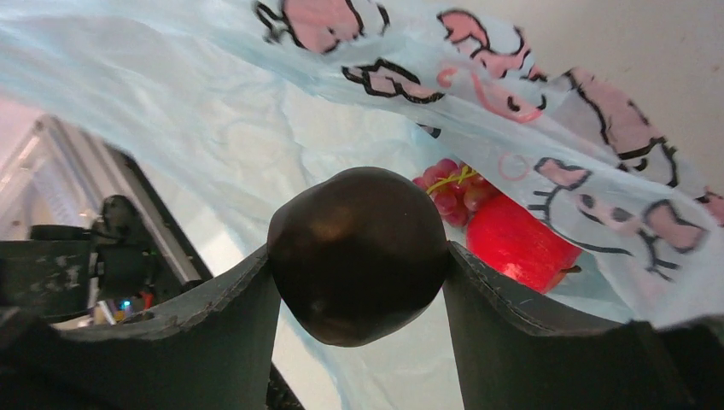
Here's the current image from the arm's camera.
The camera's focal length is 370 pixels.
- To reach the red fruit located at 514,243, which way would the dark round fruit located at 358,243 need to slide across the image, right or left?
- Right
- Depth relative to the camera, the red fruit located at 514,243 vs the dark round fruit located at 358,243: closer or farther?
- Farther
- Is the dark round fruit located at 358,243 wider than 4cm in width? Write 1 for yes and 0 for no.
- 1
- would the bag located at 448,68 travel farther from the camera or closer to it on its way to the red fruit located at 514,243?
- Farther
